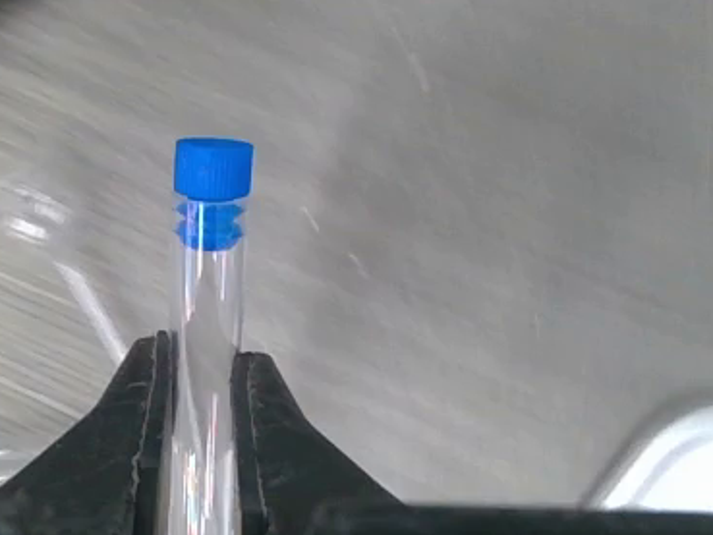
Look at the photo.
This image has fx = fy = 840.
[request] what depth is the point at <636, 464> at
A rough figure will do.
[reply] About 27 centimeters
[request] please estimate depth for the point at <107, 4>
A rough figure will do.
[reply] About 27 centimeters
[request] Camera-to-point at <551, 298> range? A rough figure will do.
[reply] About 27 centimeters
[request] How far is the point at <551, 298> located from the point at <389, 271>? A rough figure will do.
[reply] About 5 centimeters
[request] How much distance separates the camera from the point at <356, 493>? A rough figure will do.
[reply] About 8 centimeters
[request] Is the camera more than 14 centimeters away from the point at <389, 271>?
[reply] Yes
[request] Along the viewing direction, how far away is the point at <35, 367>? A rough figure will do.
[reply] About 28 centimeters
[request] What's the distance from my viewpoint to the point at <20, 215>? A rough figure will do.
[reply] About 27 centimeters
